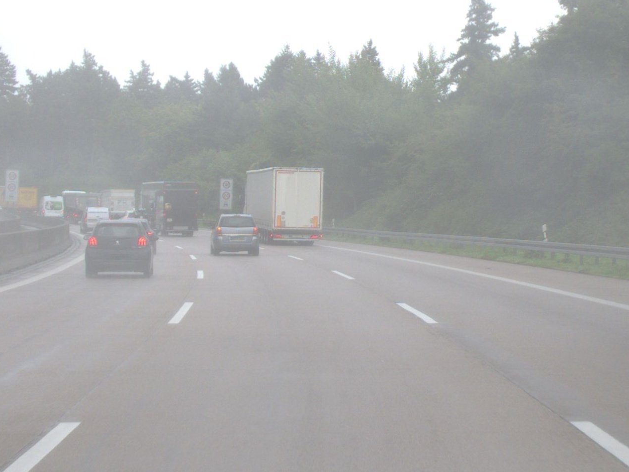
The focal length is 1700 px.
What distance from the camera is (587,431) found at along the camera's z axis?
1225 cm

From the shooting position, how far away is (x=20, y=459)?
1070 centimetres

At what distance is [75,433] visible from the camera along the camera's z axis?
39.6ft

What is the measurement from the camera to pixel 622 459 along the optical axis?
10.8m

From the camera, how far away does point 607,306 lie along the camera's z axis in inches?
1149
